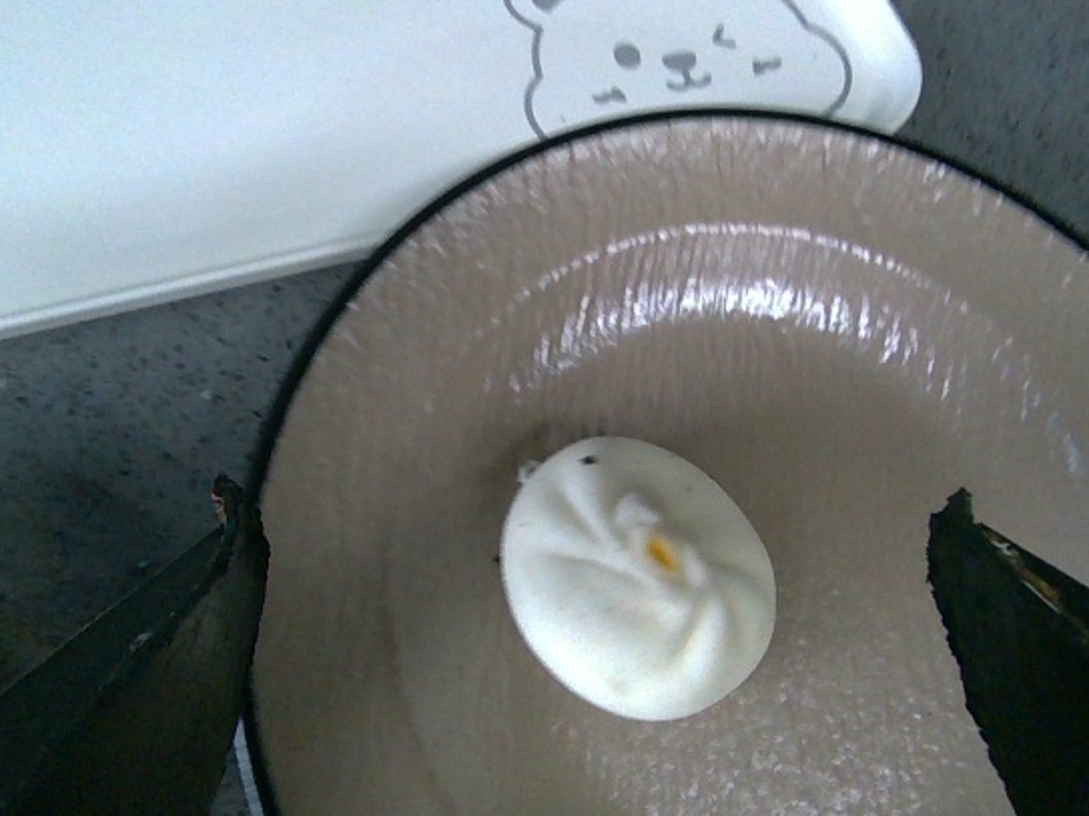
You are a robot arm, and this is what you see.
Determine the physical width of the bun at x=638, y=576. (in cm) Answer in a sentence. A grasp on the bun at x=638, y=576 requires a jaw opening of about 5.3cm.
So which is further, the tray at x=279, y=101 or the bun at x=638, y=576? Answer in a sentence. As for the tray at x=279, y=101 and the bun at x=638, y=576, the farther away is the tray.
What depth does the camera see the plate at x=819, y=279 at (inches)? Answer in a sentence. The camera sees the plate at x=819, y=279 at a depth of 7.7in.
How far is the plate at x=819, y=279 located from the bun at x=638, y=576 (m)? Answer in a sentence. The plate at x=819, y=279 and the bun at x=638, y=576 are 0.089m apart.
